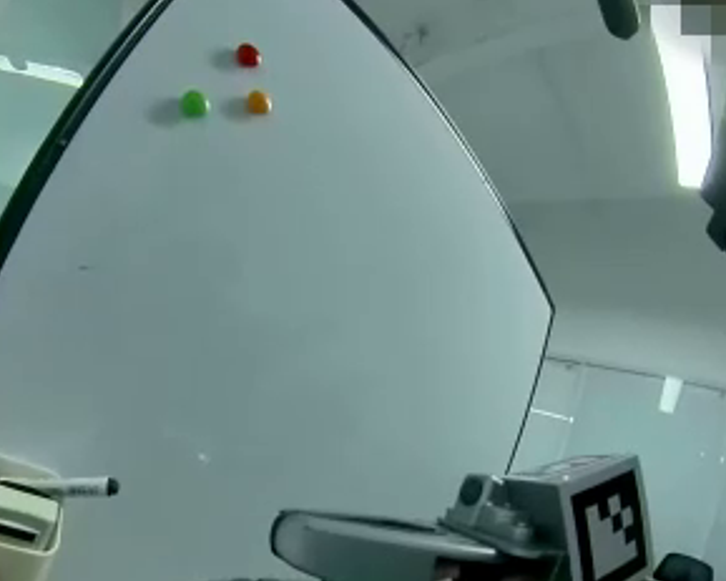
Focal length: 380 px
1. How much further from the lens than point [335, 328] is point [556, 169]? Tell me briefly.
Something like 287.4 cm.
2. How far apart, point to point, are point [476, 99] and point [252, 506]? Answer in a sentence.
I'd say 329.2 cm.
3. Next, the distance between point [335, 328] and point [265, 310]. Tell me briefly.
11.3 cm or so.
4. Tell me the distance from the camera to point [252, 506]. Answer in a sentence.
I'd say 39.6 cm.
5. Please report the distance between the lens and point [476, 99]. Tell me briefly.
300.4 cm, roughly.
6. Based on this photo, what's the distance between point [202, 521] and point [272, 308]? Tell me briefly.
26.4 cm
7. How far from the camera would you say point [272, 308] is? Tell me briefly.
42.9 cm or so.
